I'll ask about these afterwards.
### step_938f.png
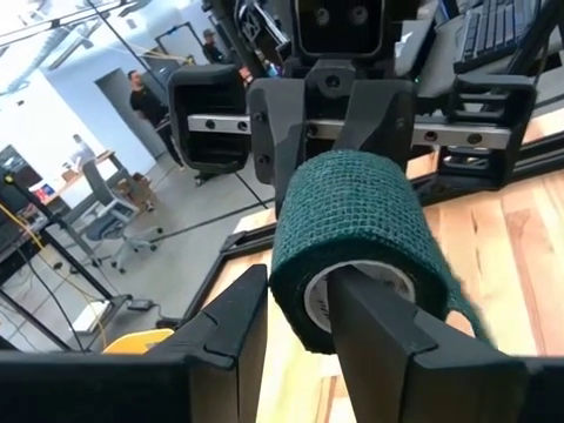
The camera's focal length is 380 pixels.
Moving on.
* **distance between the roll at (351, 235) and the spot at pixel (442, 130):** 5 inches
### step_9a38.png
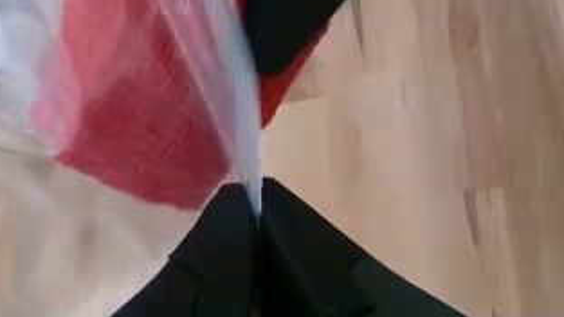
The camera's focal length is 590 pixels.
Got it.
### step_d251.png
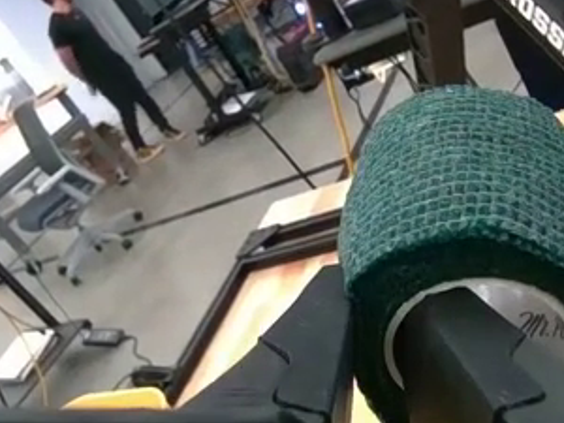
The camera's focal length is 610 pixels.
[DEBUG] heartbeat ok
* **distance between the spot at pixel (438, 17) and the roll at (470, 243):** 18 inches
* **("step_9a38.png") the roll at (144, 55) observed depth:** 4 inches
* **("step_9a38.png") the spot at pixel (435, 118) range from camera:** 13 inches
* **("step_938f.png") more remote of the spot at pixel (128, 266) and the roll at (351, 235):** the spot at pixel (128, 266)
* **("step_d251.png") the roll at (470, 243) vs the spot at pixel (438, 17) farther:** the spot at pixel (438, 17)
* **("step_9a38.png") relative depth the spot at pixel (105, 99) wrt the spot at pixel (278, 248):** 1 inch
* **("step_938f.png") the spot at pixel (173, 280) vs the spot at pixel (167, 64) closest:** the spot at pixel (173, 280)
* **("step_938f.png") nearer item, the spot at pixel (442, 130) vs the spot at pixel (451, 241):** the spot at pixel (442, 130)
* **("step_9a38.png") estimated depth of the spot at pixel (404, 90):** 13 inches
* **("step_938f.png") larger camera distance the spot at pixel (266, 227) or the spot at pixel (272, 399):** the spot at pixel (266, 227)
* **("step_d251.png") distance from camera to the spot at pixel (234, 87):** 167 inches
